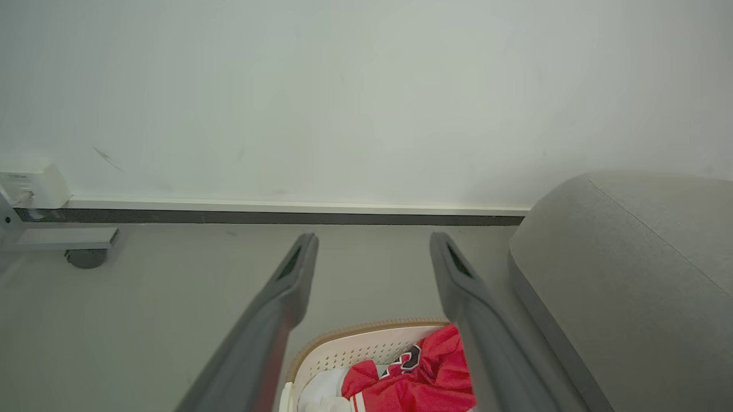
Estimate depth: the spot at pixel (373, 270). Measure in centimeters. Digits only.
67.0

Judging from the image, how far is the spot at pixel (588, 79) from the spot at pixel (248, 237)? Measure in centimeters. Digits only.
87.8

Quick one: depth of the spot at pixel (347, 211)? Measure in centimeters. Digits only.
72.9

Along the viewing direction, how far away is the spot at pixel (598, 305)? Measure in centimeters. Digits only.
43.0

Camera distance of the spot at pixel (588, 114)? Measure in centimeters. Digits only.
67.3

